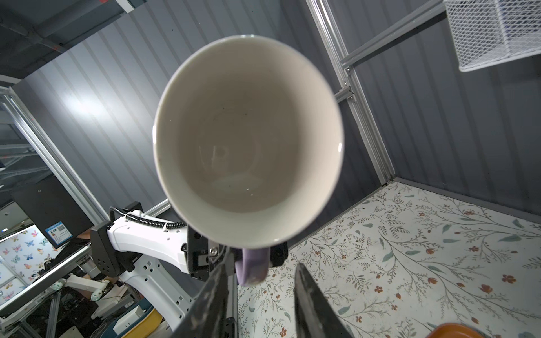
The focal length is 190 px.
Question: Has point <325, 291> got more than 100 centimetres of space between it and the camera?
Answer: No.

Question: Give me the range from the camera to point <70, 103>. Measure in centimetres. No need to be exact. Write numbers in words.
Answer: Sixty-two centimetres.

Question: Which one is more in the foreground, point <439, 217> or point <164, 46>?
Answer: Point <439, 217>.

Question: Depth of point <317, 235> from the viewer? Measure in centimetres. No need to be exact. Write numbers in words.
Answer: Seventy centimetres.

